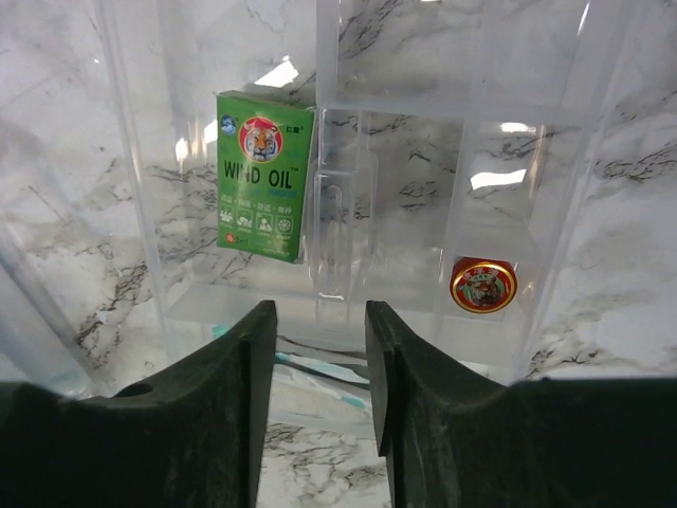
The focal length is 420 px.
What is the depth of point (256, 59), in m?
0.150
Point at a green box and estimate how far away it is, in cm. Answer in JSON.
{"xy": [263, 175], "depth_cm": 14.3}
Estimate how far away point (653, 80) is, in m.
0.133
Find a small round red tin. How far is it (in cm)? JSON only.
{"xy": [482, 285], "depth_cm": 16.4}
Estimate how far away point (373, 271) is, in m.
0.182
